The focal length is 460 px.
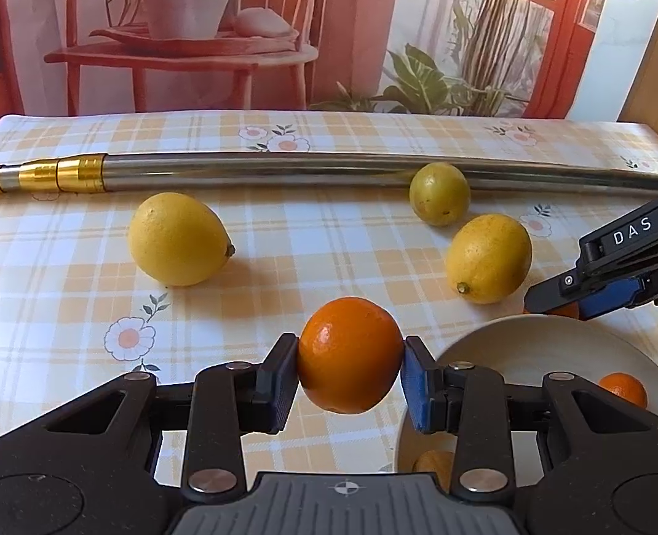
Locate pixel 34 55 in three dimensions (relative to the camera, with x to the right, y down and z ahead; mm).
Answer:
(-510, -348, 607)

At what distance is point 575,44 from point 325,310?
80.7 centimetres

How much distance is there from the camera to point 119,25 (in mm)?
610

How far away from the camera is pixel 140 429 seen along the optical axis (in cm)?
7.9

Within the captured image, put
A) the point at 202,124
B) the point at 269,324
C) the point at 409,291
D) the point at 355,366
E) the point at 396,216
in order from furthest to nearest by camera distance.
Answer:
the point at 202,124, the point at 396,216, the point at 409,291, the point at 269,324, the point at 355,366

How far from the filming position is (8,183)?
0.31 m

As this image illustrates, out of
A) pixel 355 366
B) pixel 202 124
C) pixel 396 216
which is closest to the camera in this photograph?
pixel 355 366

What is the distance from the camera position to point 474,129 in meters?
0.48

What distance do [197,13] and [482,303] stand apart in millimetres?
612

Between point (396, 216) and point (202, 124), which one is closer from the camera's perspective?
point (396, 216)

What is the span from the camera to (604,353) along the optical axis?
25.1 cm

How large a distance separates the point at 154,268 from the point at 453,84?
665 millimetres

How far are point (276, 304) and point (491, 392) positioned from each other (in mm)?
202

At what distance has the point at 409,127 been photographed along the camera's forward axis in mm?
467

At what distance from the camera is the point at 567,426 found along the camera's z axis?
0.07 m

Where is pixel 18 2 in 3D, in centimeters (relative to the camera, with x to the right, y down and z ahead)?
(-51.8, -41.9, 53.3)

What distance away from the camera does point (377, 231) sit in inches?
13.36

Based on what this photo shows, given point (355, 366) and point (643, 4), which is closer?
point (355, 366)

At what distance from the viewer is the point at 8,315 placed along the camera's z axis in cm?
24.4

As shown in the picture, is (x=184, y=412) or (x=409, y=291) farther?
(x=409, y=291)

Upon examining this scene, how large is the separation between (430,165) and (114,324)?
247 millimetres

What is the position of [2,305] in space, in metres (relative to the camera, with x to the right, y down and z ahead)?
(-0.216, 0.029, 0.249)

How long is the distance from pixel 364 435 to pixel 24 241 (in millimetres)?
272
